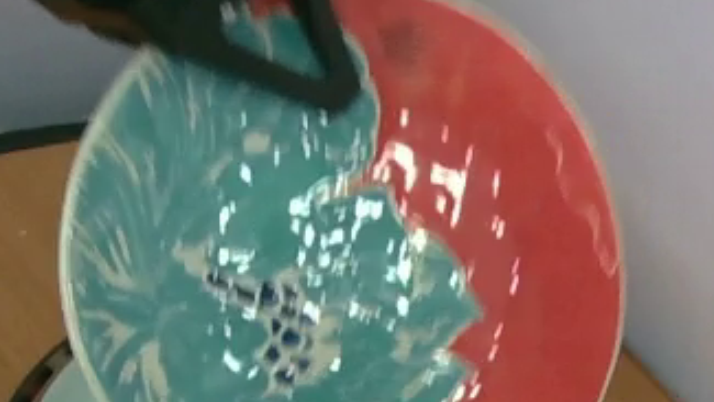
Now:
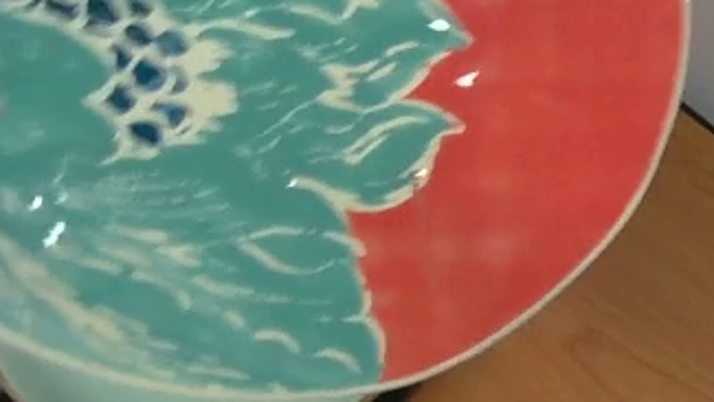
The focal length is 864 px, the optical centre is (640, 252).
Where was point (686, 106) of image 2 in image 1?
[626, 344]
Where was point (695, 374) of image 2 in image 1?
out of view
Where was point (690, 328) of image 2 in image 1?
out of view
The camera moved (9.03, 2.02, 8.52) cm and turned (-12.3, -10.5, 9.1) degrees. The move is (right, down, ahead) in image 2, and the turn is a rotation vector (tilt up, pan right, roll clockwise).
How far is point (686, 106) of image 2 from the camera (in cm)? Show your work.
Match in image 1: (626, 344)
Lens distortion: small
With the camera's turn undone = (626, 344) rotated by (12.3, 10.5, -9.1) degrees = (786, 146)
Disparity in x = 786 - 686 = 100 px
Pixels from centre = 786 - 640 = 146 px
Depth = (focal length * move right - pixels from centre * move ahead) / disparity = (864 * 9.03 - 146 * 8.52) / 100 = (7801.92 - 1243.92) / 100 = 6558 / 100 = 65.6 cm
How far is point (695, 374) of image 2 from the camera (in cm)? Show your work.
Match in image 1: out of view, so can't triangulate
Estimated depth ≈ 50.2 cm
